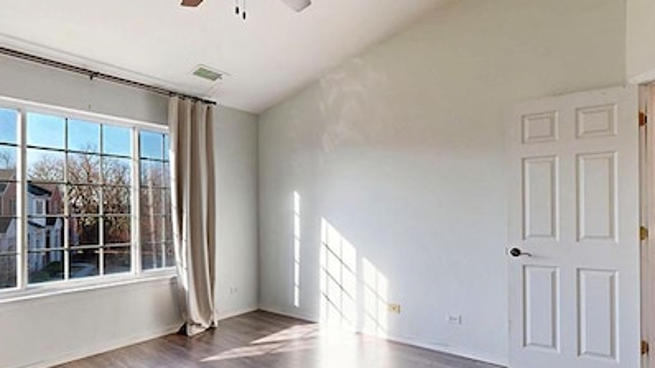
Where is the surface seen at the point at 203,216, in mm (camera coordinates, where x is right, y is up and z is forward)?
(-1384, -365, 4178)

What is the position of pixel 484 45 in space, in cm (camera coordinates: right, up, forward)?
(134, 119, 355)

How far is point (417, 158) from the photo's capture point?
3.83 metres

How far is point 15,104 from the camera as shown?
3.10m

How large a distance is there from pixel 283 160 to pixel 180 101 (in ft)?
4.59

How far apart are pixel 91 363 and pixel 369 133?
3394mm

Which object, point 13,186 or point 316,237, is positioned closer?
point 13,186

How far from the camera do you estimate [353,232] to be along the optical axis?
422 cm

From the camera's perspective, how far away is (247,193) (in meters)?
4.99

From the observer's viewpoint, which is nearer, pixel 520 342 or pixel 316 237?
pixel 520 342

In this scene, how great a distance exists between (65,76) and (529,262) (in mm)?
4210

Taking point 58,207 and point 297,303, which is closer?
point 58,207

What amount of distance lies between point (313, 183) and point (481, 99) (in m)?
1.97

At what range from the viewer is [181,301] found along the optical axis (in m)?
4.02

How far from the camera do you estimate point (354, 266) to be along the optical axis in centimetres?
419

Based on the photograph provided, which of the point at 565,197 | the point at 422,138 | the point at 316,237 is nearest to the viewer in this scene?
the point at 565,197

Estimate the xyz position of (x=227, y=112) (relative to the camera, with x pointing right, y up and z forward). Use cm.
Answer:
(-125, 87, 479)

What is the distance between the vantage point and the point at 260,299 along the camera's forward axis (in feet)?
16.4

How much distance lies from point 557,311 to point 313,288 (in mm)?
2436

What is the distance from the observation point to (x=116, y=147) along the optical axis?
380 cm

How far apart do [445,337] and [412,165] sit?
1647 mm

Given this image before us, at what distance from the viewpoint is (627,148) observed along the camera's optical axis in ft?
9.41

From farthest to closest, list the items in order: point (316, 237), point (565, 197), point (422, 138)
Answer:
1. point (316, 237)
2. point (422, 138)
3. point (565, 197)
